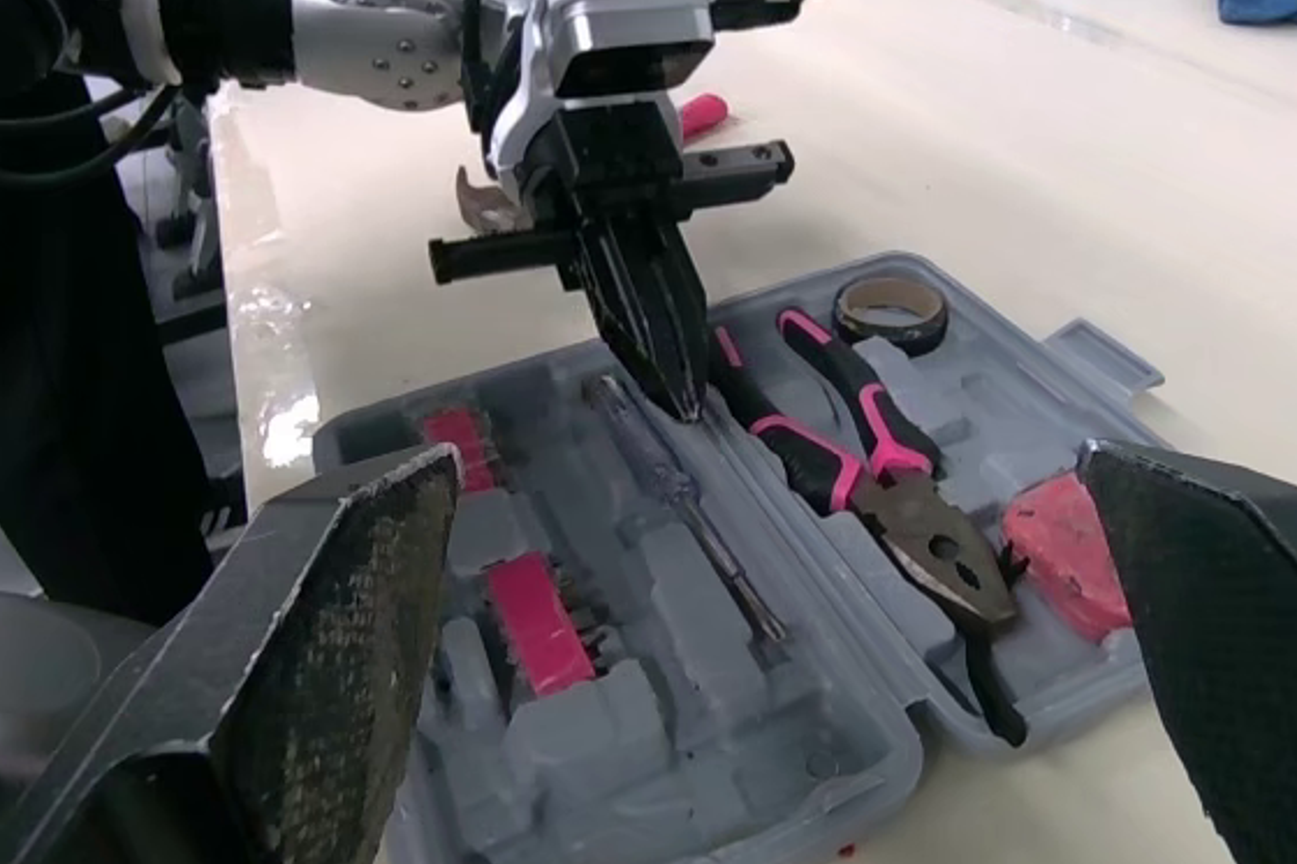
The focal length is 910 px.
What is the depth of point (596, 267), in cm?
28.3
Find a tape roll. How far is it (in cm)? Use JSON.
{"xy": [895, 311], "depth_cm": 34.8}
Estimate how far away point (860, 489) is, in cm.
27.4
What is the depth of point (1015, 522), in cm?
26.0
